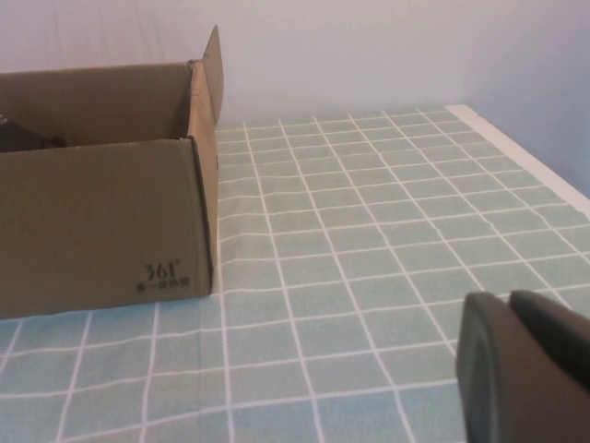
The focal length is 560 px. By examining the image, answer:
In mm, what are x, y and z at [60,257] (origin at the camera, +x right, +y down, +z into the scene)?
(-166, 17, 402)

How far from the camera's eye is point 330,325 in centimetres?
40.2

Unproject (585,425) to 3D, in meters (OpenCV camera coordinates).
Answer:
(0.037, 0.024, 0.071)

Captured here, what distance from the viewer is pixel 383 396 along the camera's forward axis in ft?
1.122

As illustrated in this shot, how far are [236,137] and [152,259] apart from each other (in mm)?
364

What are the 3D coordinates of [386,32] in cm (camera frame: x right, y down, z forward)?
(12.1, -26.0, 72.7)

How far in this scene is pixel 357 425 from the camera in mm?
324

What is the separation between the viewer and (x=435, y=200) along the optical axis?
559 mm

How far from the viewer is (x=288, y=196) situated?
1.917ft

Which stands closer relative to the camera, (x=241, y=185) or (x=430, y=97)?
(x=241, y=185)

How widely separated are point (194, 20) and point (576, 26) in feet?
1.683

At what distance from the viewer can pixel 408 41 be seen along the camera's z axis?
2.420ft

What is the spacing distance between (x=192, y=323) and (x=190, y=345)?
24 mm

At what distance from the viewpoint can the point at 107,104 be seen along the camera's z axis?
21.45 inches

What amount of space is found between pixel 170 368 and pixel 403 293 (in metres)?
0.181

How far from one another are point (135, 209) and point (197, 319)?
0.093 metres

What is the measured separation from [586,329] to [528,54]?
77.4 cm

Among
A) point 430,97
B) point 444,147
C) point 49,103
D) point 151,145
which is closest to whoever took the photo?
point 151,145

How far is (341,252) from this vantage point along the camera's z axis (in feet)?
1.594

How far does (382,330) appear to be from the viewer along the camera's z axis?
0.394m

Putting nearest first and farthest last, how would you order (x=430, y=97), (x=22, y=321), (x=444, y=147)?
1. (x=22, y=321)
2. (x=444, y=147)
3. (x=430, y=97)

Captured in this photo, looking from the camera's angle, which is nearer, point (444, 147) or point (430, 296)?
point (430, 296)

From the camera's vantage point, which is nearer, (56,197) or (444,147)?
(56,197)
